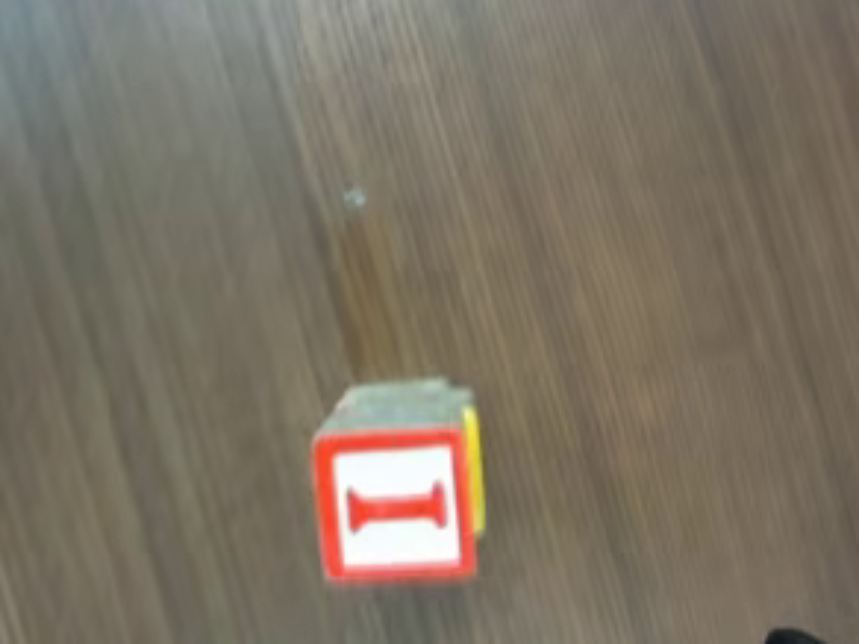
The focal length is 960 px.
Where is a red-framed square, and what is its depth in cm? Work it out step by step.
Pixel: (360, 442)
Endpoints: (318, 511), (468, 501)
Size in the image = √((468 − 318)² + (511 − 501)²) = 150 px
Real size ≈ 2.9 cm
Distance from the camera = focal length × real size ÷ size in the image = 960 × 2.9 ÷ 150 = 18.6 cm
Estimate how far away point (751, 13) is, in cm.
25.1
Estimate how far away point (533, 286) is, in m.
0.265
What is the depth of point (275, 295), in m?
0.276
